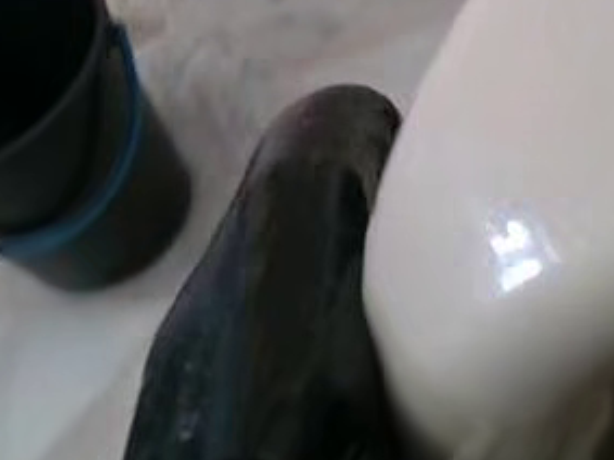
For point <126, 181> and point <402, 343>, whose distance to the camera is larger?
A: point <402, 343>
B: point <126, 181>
B
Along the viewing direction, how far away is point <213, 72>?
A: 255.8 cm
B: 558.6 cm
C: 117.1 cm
C
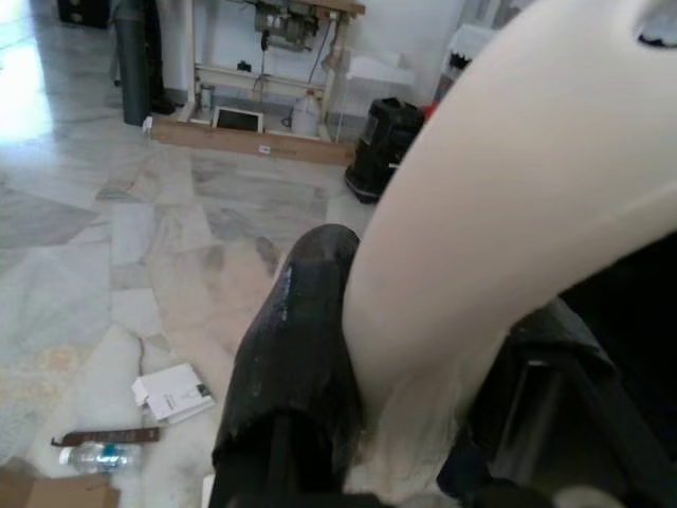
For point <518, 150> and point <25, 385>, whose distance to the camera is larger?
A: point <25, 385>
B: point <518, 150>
A
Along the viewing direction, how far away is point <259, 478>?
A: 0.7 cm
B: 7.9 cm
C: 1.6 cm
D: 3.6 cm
B
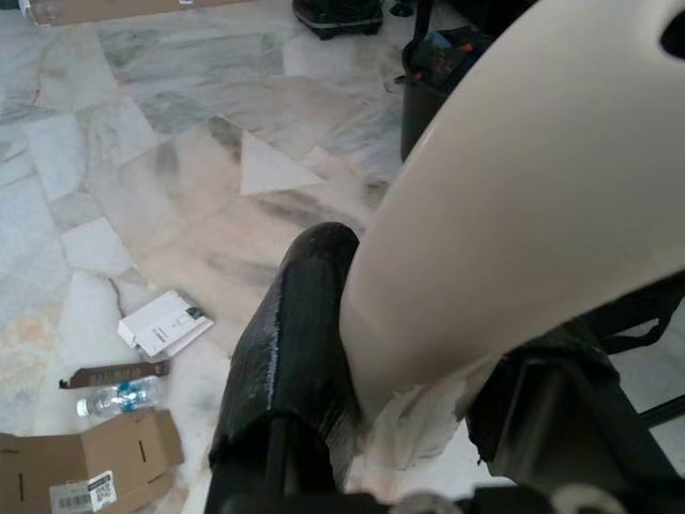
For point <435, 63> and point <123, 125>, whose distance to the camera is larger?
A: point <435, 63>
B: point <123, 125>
B
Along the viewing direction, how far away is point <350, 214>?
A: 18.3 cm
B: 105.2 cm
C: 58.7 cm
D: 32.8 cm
B
